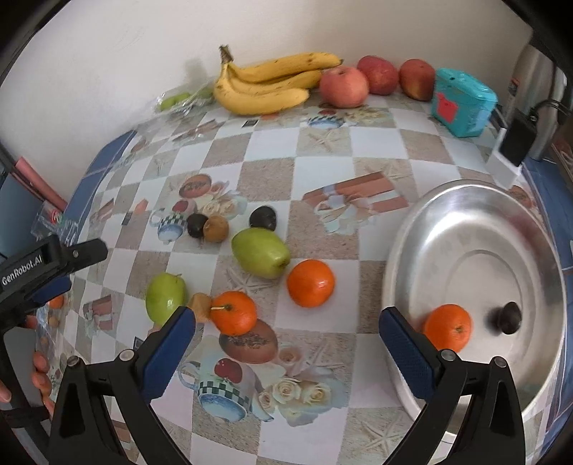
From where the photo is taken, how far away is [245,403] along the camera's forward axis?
0.145 metres

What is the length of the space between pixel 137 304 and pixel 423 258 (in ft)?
0.987

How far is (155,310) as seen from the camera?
165 millimetres

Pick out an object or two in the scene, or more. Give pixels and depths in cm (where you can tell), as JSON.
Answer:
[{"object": "brown kiwi", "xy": [216, 228], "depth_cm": 20.1}, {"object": "round metal plate", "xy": [476, 250]}, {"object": "small dark plum", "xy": [506, 318]}, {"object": "tabletop", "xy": [322, 153], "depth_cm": 23.5}, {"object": "teal box", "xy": [462, 102]}, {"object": "small brown fruit", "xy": [200, 306], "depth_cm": 16.9}]

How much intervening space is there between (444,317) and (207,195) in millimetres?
269

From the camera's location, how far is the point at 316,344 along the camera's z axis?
0.518 feet

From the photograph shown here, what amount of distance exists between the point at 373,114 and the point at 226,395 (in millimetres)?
373

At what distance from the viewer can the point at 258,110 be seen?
0.290 m

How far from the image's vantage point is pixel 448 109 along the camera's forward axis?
0.196m

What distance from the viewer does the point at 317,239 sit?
19.6cm

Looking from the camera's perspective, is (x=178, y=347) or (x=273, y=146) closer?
(x=178, y=347)

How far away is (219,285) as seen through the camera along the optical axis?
197 millimetres

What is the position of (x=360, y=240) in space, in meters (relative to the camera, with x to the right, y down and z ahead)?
(0.066, -0.005, 0.186)

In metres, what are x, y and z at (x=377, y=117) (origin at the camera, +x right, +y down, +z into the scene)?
(0.129, -0.180, 0.250)

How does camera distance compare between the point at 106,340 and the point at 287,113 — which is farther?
the point at 287,113

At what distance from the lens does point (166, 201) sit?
0.875ft

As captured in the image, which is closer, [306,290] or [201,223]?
[306,290]

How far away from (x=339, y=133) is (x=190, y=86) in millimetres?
375
